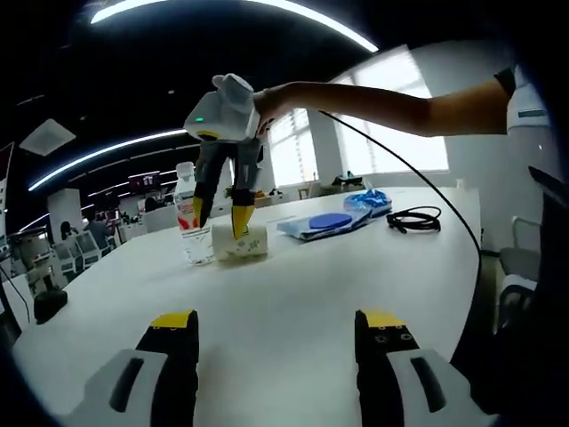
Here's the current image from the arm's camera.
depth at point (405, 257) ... 21.0 cm.
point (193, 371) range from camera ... 5.7 cm.
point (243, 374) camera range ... 9.0 cm.
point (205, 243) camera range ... 30.7 cm.
